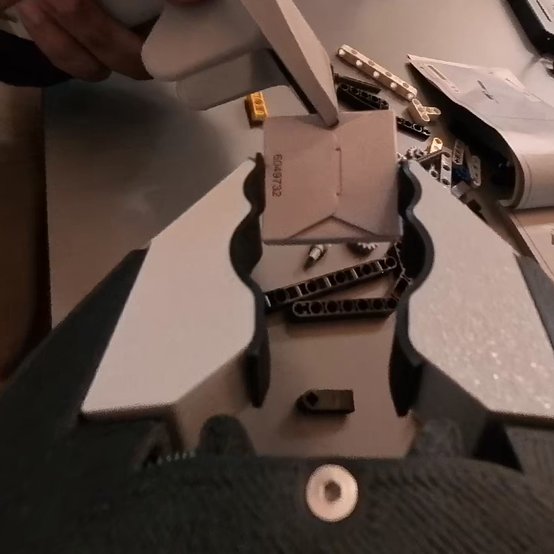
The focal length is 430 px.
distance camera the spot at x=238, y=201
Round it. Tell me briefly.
The z-distance from the camera to the spot at x=238, y=201 is 4 in.
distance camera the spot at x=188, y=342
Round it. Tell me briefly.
The z-distance from the camera to the spot at x=188, y=342 is 3 in.
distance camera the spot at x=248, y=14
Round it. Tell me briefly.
The z-distance from the camera to the spot at x=248, y=14 is 6 in.
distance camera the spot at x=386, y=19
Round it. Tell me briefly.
The z-distance from the camera to the spot at x=386, y=19 is 14 in.
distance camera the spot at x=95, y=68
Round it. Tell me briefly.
The z-distance from the camera to the spot at x=95, y=68 is 7 in.
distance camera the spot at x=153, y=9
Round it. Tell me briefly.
The z-distance from the camera to the spot at x=153, y=9 is 7 in.
